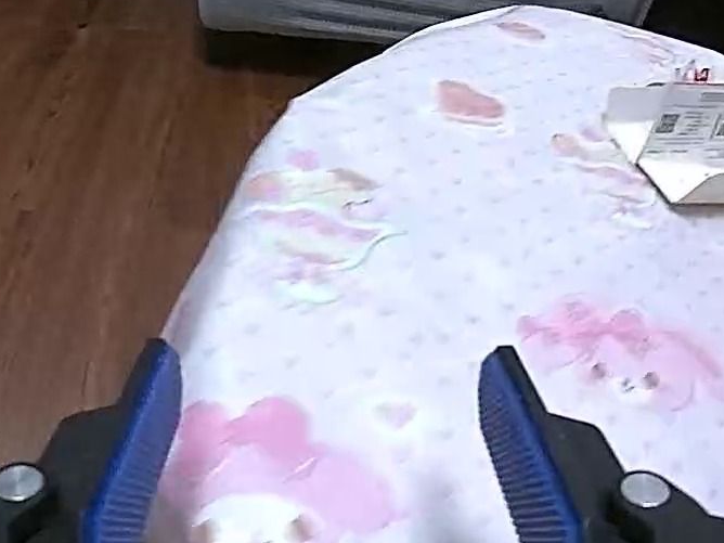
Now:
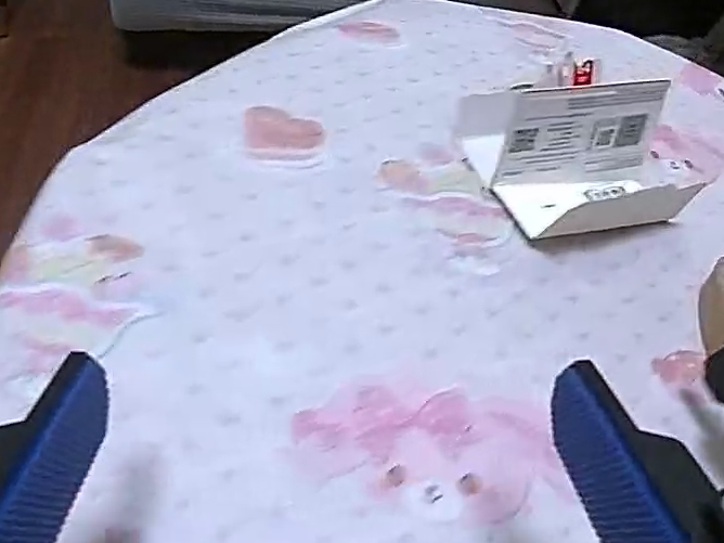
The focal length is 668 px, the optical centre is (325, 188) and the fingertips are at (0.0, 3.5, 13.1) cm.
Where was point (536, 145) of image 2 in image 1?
[675, 128]
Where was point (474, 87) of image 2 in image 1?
[614, 82]
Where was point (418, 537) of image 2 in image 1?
[622, 416]
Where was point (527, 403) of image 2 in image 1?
[684, 325]
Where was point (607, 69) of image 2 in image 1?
[718, 76]
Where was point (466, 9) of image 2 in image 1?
[592, 20]
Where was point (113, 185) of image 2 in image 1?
[342, 131]
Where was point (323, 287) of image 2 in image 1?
[526, 225]
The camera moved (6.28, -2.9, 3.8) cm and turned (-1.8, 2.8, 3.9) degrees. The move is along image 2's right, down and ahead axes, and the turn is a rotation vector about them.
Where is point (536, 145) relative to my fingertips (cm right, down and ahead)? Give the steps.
Same point in image 1: (675, 128)
Lens distortion: too large to triangulate
Depth: about 23.3 cm
Right of the camera: about 7.7 cm
Down from the camera: about -1.6 cm
Offset = (right, down, depth) - fingertips = (7.7, -1.6, 23.3) - (0.0, 3.5, 13.1) = (7.7, -5.1, 10.2) cm
Between the fingers? no
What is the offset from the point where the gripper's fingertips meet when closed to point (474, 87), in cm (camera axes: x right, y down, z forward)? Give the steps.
Same point in image 1: (614, 82)
Lens distortion: too large to triangulate
Depth: about 29.1 cm
Right of the camera: about 6.7 cm
Down from the camera: about -4.5 cm
Offset = (right, down, depth) - fingertips = (6.7, -4.5, 29.1) - (0.0, 3.5, 13.1) = (6.7, -8.0, 16.0) cm
Between the fingers? no
